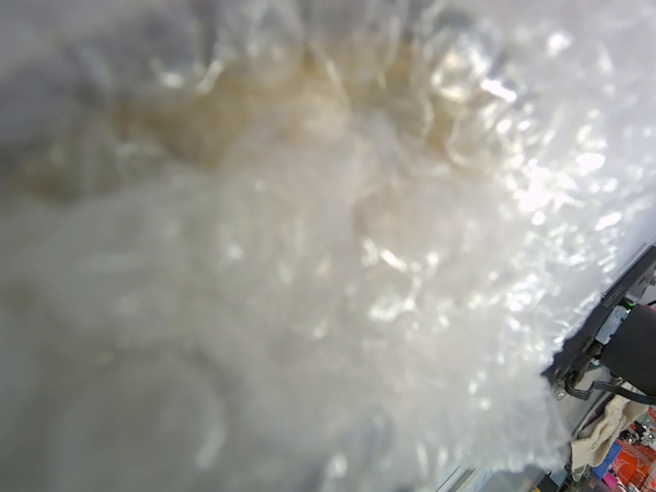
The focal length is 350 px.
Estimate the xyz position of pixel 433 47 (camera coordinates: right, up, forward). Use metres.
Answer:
(0.019, 0.033, 0.058)

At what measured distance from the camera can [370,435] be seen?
0.093m

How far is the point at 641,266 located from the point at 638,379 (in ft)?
0.304

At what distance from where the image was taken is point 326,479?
0.087m

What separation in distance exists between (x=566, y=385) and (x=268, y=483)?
0.308 m

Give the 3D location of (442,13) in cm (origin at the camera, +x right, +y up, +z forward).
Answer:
(2.0, 3.7, 5.7)

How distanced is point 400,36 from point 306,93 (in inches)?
0.72

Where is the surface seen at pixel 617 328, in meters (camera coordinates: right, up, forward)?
(0.257, -0.068, 0.296)

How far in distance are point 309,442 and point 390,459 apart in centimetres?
1.8

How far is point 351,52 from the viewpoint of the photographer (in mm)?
55

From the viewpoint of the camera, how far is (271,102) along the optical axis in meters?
0.055

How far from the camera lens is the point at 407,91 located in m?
0.060

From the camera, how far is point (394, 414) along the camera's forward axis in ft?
0.324

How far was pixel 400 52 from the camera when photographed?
0.057 metres

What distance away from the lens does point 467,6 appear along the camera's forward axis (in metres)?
0.058

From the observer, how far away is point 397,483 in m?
0.069
